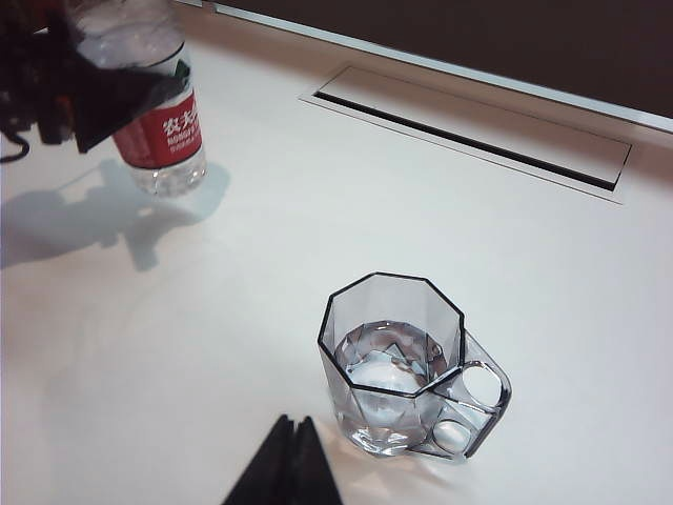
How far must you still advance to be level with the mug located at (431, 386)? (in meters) 0.107 meters
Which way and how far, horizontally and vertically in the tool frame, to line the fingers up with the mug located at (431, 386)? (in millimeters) 51 millimeters to the right, 100 millimeters down
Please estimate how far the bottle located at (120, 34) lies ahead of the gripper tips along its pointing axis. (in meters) 0.271 meters
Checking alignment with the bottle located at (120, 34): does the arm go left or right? left
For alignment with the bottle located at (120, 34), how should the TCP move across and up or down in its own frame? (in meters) 0.139 meters to the left, 0.039 meters up
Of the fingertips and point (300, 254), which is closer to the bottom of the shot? the fingertips
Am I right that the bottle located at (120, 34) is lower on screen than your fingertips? no
